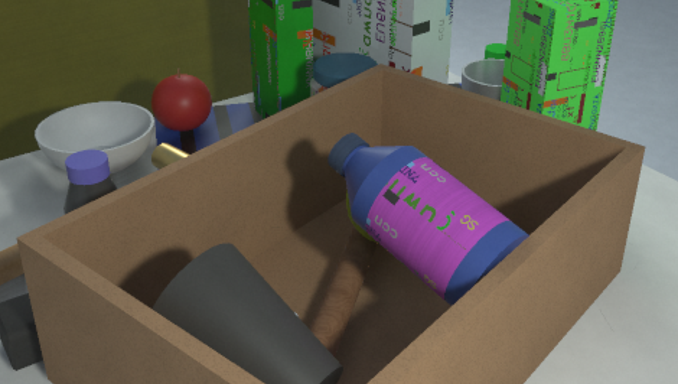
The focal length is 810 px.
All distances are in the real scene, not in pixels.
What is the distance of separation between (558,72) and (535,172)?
0.299ft

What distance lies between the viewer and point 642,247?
0.718 m

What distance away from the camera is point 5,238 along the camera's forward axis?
72.9cm

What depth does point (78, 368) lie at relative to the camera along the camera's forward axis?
53.5cm

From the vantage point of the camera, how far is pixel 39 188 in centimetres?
80.3

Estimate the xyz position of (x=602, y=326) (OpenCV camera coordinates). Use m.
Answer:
(0.204, 0.104, 0.628)

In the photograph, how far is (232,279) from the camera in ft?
1.608

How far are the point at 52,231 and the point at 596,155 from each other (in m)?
0.412

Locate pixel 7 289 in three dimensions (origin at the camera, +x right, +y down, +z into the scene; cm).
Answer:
(-26.9, 7.9, 66.8)

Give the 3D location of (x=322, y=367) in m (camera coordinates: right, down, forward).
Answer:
(-0.009, 0.101, 0.475)

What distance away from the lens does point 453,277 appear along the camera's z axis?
0.502 meters

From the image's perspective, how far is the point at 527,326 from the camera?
54.1 centimetres

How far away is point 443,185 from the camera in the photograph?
52.5cm

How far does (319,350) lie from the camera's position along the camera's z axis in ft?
1.589
